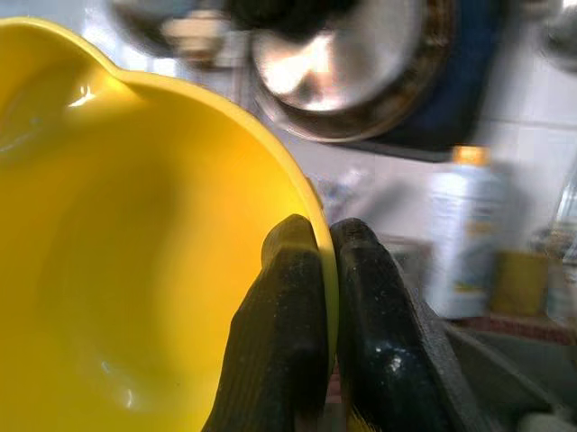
1. Along the viewing direction, how far away is pixel 319,108 (centimeters)?
49.3 cm
2. What is the depth value of pixel 178,193 (centimeters)?
12.9 cm
3. distance camera pixel 380,116
Give it in centimeters.
48.8 cm
4. Could you estimate how far pixel 531,315 is from the camera (centimeters)?
52.7 cm
5. What's the camera depth reading for pixel 227,273 (centimeters)?
12.7 cm
6. Work out how far pixel 552,41 is from the camera's viewpoint. Give it in centimeters.
47.3 cm
7. distance from camera to pixel 71,377 (centimeters)?
13.4 cm
